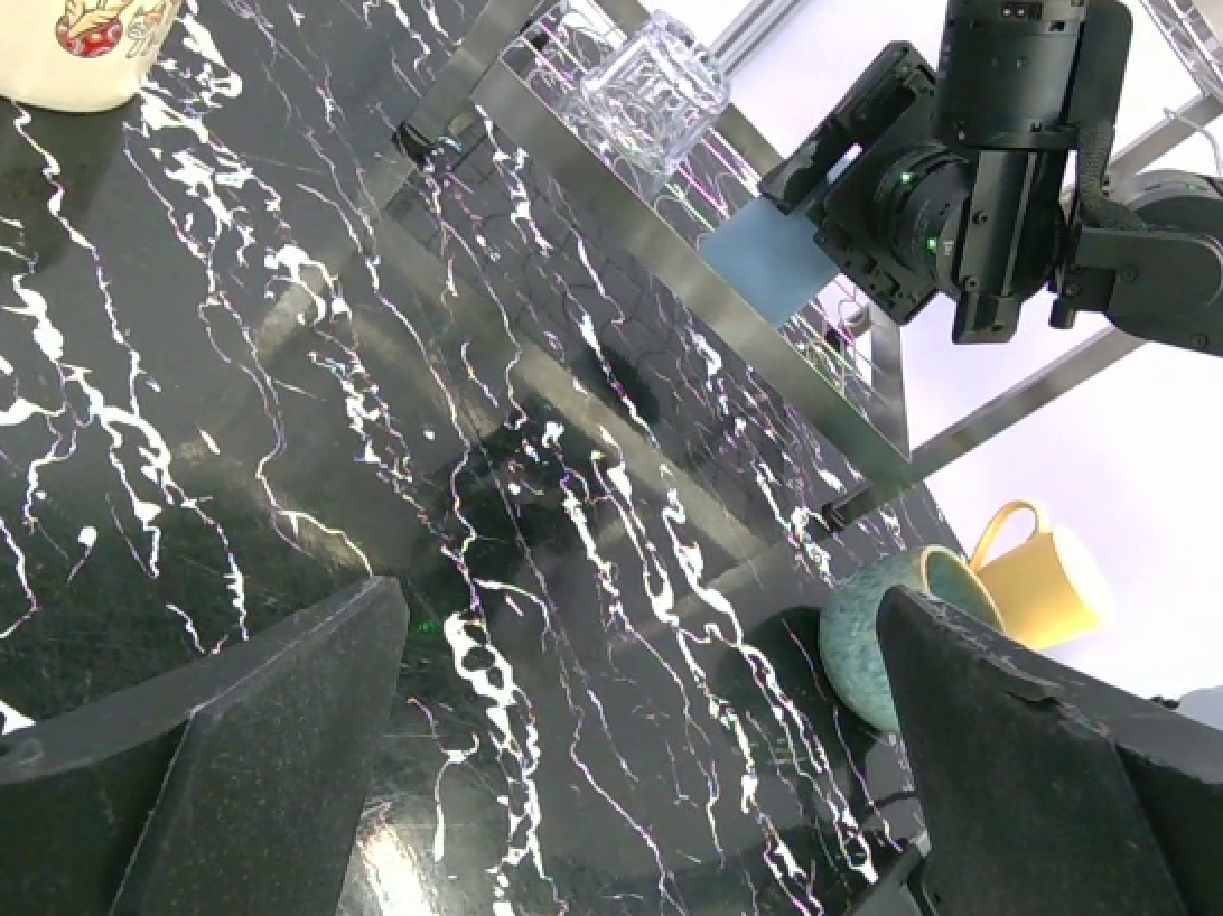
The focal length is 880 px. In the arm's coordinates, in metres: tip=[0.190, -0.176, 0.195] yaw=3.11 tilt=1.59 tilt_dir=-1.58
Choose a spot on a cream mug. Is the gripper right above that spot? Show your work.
Cream mug: pixel (59, 30)
Going straight down, the gripper lands at: (218, 880)
Error right in the picture ≈ -0.165 m
Error up in the picture ≈ 0.255 m
Picture right, in the arm's axes = (cos(yaw), sin(yaw)) = (cos(3.11), sin(3.11)) = (-1.000, 0.032)
Picture up, in the arm's axes = (-sin(yaw), cos(yaw)) = (-0.032, -1.000)
Move = error right × picture right + error up × picture up = -0.165 × (-1.000, 0.032) + 0.255 × (-0.032, -1.000) = (0.157, -0.260) m
Goal = tip + move = (0.190, -0.176) + (0.157, -0.260) = (0.347, -0.436) m
Distance to move = √(0.157² + (-0.260)²) = 0.304 m
Lined up (within 0.02 m)? 0.304 ≥ 0.02, so no
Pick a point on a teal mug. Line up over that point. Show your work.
Teal mug: pixel (856, 657)
Going straight down, the gripper lands at: (218, 880)
Error right in the picture ≈ 0.299 m
Error up in the picture ≈ 0.187 m
Picture right, in the arm's axes = (cos(yaw), sin(yaw)) = (cos(3.11), sin(3.11)) = (-1.000, 0.032)
Picture up, in the arm's axes = (-sin(yaw), cos(yaw)) = (-0.032, -1.000)
Move = error right × picture right + error up × picture up = 0.299 × (-1.000, 0.032) + 0.187 × (-0.032, -1.000) = (-0.305, -0.177) m
Goal = tip + move = (0.190, -0.176) + (-0.305, -0.177) = (-0.115, -0.353) m
Distance to move = √((-0.305)² + (-0.177)²) = 0.353 m
Lined up to begin with (within 0.02 m)? 0.353 ≥ 0.02, so no
